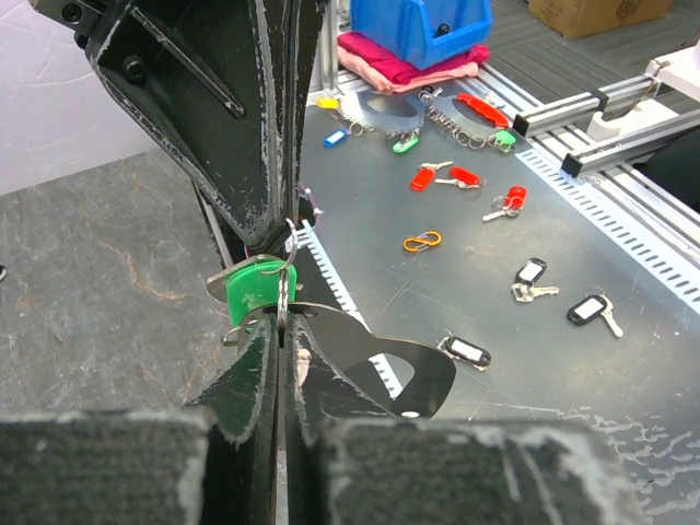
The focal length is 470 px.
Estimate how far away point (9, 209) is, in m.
0.757
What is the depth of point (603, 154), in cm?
66.4
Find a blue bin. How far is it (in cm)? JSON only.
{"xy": [397, 22], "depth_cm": 82.5}
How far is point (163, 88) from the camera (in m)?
0.151
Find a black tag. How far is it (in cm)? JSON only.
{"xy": [587, 311], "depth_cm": 52.3}
